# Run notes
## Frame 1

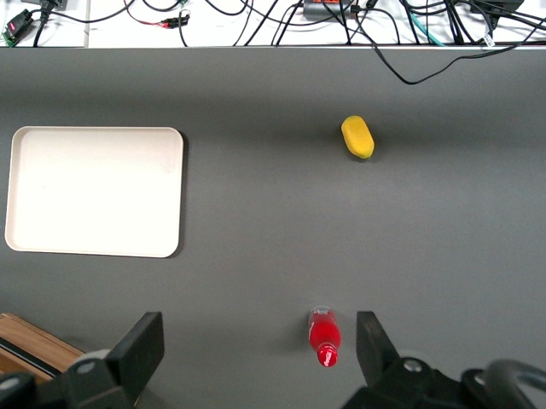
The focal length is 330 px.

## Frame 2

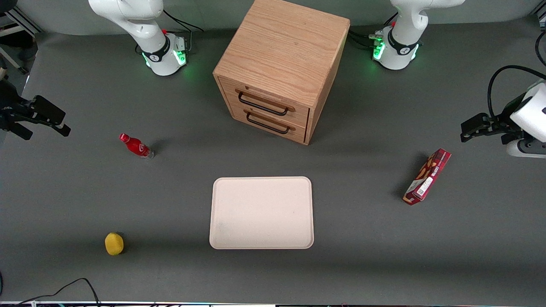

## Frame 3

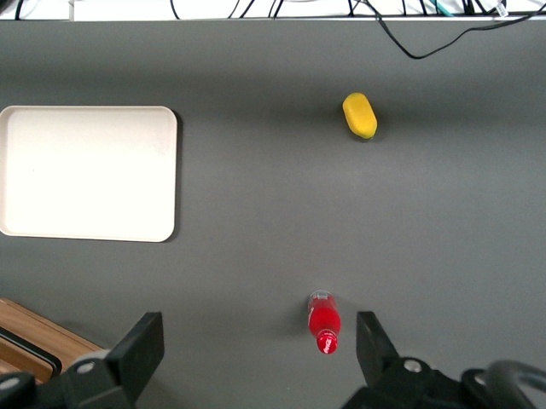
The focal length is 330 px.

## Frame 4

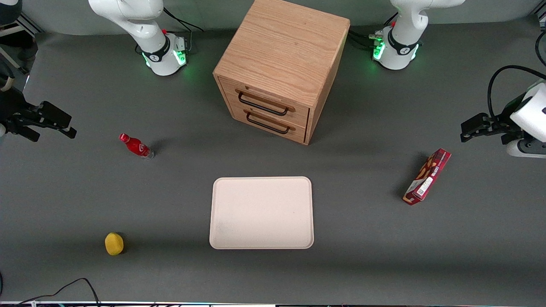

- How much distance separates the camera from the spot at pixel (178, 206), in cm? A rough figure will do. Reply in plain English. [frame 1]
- 67 cm, roughly.
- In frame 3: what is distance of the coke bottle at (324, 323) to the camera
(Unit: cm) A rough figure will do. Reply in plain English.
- Estimated at 49 cm.
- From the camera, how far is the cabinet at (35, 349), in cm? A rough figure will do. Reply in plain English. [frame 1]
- Estimated at 62 cm.
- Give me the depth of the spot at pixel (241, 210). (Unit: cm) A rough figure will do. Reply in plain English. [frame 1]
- Its depth is about 67 cm.
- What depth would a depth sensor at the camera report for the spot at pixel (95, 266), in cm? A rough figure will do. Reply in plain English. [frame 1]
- 68 cm, roughly.
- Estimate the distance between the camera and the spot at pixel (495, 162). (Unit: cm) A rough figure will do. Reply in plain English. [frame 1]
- Looks like 64 cm.
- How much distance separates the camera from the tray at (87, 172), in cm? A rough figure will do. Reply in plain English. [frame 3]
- 66 cm or so.
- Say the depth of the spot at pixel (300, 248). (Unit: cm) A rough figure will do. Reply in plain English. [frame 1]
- It's roughly 65 cm from the lens.
